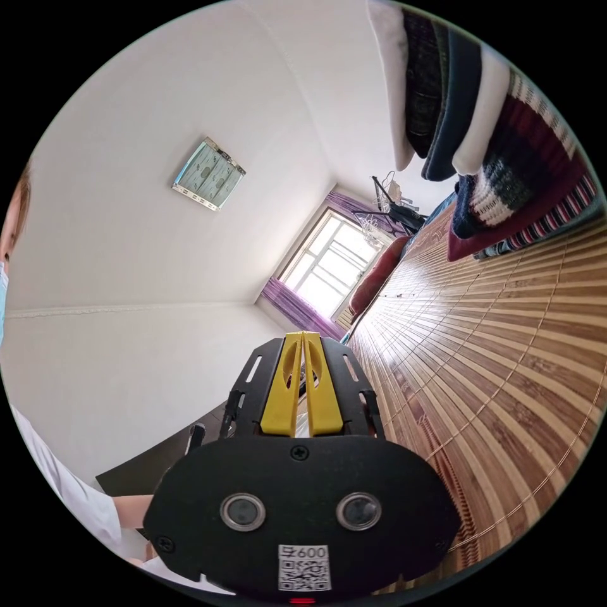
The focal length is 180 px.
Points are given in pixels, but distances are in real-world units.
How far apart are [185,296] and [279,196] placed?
243.4cm

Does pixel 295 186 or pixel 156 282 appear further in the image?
pixel 295 186

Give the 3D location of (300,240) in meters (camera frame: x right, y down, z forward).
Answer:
(-0.084, -1.775, 4.220)

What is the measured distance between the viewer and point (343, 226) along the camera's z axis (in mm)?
3931

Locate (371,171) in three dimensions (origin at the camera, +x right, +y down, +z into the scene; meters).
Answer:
(1.178, -2.458, 2.402)

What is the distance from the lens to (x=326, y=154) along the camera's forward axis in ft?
8.799

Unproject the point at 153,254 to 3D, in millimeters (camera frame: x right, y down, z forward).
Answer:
(-1963, -752, 1763)

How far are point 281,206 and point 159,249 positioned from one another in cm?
226.0

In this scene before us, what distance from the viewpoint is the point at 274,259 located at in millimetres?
4096

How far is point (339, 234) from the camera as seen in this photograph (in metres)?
3.999

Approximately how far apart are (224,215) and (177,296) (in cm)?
151.9

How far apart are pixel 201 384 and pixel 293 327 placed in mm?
2674

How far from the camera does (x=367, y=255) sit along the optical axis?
3.801m

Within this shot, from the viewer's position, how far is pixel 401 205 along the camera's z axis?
7.806 ft

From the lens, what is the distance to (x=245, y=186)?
7.160 ft

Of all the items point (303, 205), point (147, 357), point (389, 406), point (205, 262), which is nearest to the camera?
point (389, 406)

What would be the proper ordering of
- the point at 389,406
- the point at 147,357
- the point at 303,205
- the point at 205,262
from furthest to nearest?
the point at 303,205, the point at 205,262, the point at 147,357, the point at 389,406

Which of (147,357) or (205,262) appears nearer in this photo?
(147,357)

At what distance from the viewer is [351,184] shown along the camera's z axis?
3223mm

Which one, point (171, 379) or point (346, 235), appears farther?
point (346, 235)

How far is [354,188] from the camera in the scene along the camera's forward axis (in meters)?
3.336

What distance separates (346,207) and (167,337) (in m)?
4.399

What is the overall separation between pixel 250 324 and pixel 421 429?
13.151 feet
